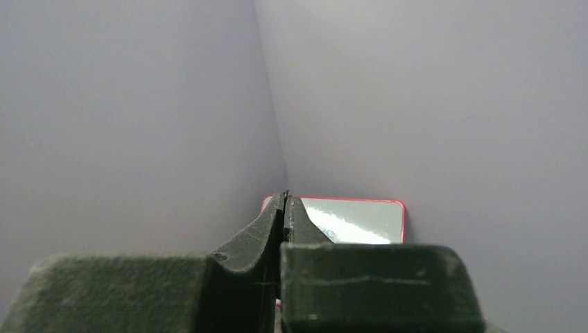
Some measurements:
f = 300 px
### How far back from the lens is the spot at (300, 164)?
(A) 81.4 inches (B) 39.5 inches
(B) 39.5 inches

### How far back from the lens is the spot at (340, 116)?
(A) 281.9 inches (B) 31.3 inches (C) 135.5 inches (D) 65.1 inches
(B) 31.3 inches

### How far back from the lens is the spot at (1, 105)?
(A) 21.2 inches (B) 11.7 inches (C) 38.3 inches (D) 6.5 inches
(A) 21.2 inches

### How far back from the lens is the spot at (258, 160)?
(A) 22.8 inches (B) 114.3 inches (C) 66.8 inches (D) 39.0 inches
(D) 39.0 inches

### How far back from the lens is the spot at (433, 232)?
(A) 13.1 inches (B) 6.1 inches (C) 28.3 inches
(C) 28.3 inches

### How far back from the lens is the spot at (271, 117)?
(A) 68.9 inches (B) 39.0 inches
(B) 39.0 inches

